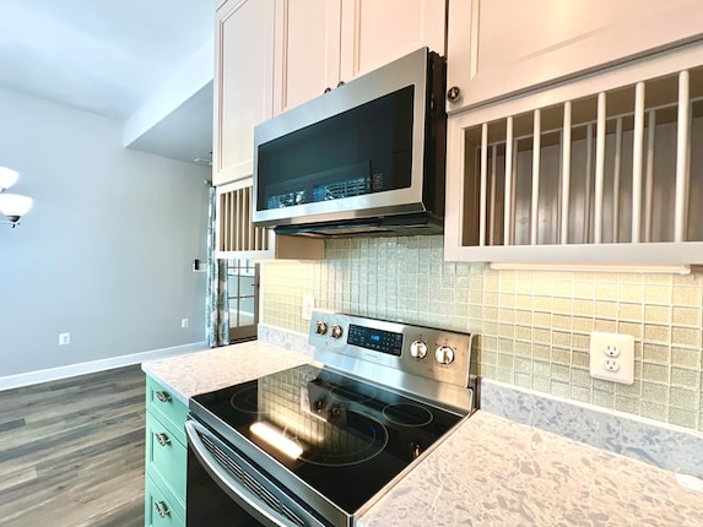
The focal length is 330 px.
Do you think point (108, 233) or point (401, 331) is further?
point (108, 233)

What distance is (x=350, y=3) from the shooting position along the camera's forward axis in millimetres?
1020

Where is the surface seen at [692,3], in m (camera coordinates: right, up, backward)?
(0.53, 0.41, -0.53)

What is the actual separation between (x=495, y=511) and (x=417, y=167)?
0.70 metres

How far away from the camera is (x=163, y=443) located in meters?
1.23

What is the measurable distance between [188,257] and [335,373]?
3.70m

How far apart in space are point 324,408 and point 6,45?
3.40 metres

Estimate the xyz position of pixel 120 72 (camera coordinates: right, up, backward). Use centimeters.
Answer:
(-190, 157, -275)

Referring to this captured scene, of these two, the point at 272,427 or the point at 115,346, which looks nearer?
the point at 272,427

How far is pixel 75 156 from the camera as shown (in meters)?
3.46

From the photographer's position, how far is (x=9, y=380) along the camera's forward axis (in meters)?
3.12

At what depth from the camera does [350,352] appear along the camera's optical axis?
1298 mm

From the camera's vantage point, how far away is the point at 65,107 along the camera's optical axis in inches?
132

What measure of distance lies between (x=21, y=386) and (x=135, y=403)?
1284mm

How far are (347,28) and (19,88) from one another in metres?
3.73

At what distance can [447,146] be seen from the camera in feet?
2.71

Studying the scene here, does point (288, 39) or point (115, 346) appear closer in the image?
point (288, 39)

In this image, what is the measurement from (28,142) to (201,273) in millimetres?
2140

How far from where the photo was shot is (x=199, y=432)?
99cm

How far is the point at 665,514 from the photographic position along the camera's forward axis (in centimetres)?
60

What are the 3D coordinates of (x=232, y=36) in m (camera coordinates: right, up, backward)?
(-0.53, 1.01, -1.49)

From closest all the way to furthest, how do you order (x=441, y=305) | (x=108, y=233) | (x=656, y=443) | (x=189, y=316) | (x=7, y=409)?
(x=656, y=443) → (x=441, y=305) → (x=7, y=409) → (x=108, y=233) → (x=189, y=316)

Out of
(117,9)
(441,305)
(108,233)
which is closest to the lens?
(441,305)
